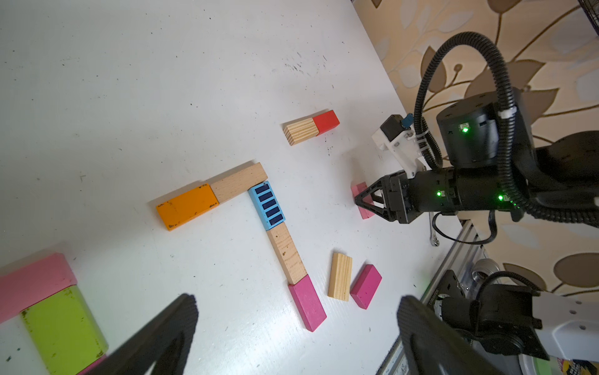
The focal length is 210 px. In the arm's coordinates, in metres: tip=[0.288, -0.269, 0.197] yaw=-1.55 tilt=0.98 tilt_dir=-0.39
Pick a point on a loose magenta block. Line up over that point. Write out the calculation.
Loose magenta block: pixel (366, 285)
Spot straight below the gripper: (218, 291)
Error right in the image ≈ 0.219 m
Error up in the image ≈ 0.002 m
Image right, in the arm's axes = (cos(yaw), sin(yaw)) = (cos(-1.55), sin(-1.55)) = (0.021, -1.000)
Image up, in the arm's axes = (-sin(yaw), cos(yaw)) = (1.000, 0.021)
Move = error right * image right + error up * image up = 0.219 * (0.021, -1.000) + 0.002 * (1.000, 0.021) = (0.007, -0.219) m
Goal = tip + move = (0.288, -0.269) + (0.007, -0.219) = (0.295, -0.488) m
Length of the move = sqrt(0.007^2 + (-0.219)^2) = 0.219 m
Already lined up (within 0.02 m)? 0.219 >= 0.02, so no
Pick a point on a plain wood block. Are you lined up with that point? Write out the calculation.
Plain wood block: pixel (239, 181)
Spot straight below the gripper: (218, 291)
Error right in the image ≈ 0.006 m
Error up in the image ≈ 0.121 m
Image right, in the arm's axes = (cos(yaw), sin(yaw)) = (cos(-1.55), sin(-1.55)) = (0.021, -1.000)
Image up, in the arm's axes = (-sin(yaw), cos(yaw)) = (1.000, 0.021)
Move = error right * image right + error up * image up = 0.006 * (0.021, -1.000) + 0.121 * (1.000, 0.021) = (0.121, -0.003) m
Goal = tip + move = (0.288, -0.269) + (0.121, -0.003) = (0.409, -0.272) m
Length of the move = sqrt(0.121^2 + (-0.003)^2) = 0.121 m
Lined up (within 0.02 m)? 0.121 >= 0.02, so no
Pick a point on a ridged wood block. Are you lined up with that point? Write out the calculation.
Ridged wood block: pixel (339, 276)
Spot straight below the gripper: (218, 291)
Error right in the image ≈ 0.172 m
Error up in the image ≈ 0.015 m
Image right, in the arm's axes = (cos(yaw), sin(yaw)) = (cos(-1.55), sin(-1.55)) = (0.021, -1.000)
Image up, in the arm's axes = (-sin(yaw), cos(yaw)) = (1.000, 0.021)
Move = error right * image right + error up * image up = 0.172 * (0.021, -1.000) + 0.015 * (1.000, 0.021) = (0.019, -0.172) m
Goal = tip + move = (0.288, -0.269) + (0.019, -0.172) = (0.307, -0.441) m
Length of the move = sqrt(0.019^2 + (-0.172)^2) = 0.173 m
Lined up (within 0.02 m)? 0.173 >= 0.02, so no
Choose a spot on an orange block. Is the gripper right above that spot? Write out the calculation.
Orange block: pixel (186, 206)
Spot straight below the gripper: (218, 291)
Error right in the image ≈ -0.049 m
Error up in the image ≈ 0.081 m
Image right, in the arm's axes = (cos(yaw), sin(yaw)) = (cos(-1.55), sin(-1.55)) = (0.021, -1.000)
Image up, in the arm's axes = (-sin(yaw), cos(yaw)) = (1.000, 0.021)
Move = error right * image right + error up * image up = -0.049 * (0.021, -1.000) + 0.081 * (1.000, 0.021) = (0.080, 0.051) m
Goal = tip + move = (0.288, -0.269) + (0.080, 0.051) = (0.368, -0.218) m
Length of the move = sqrt(0.080^2 + 0.051^2) = 0.095 m
Lined up (within 0.02 m)? 0.095 >= 0.02, so no
